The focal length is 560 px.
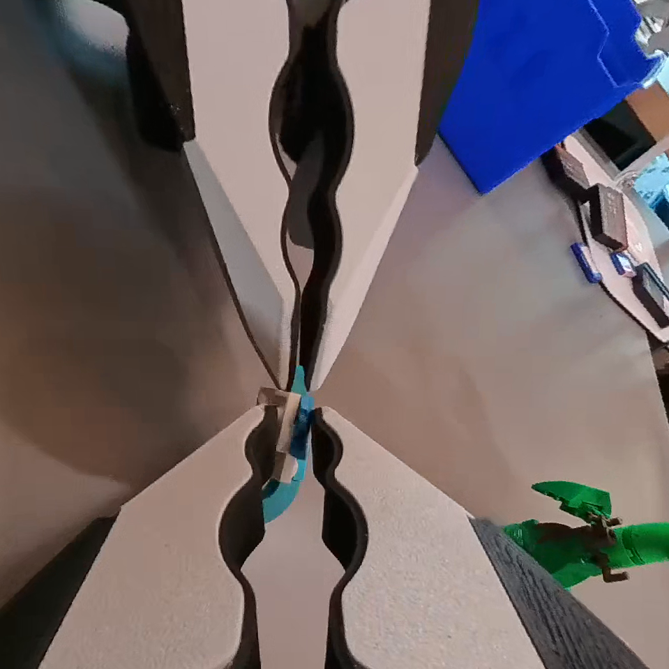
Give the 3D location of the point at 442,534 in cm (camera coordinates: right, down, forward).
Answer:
(1.8, 3.4, 8.8)

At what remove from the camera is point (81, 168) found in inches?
7.81

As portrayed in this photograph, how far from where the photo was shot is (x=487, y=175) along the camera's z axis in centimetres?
41.9

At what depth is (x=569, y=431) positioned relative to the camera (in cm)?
34.7

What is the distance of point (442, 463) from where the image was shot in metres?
0.25

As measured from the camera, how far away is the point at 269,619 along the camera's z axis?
15.2cm

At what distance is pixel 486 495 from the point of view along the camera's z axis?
257mm

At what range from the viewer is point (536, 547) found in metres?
0.24

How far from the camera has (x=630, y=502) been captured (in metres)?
0.35

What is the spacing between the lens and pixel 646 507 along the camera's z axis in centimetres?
36.8
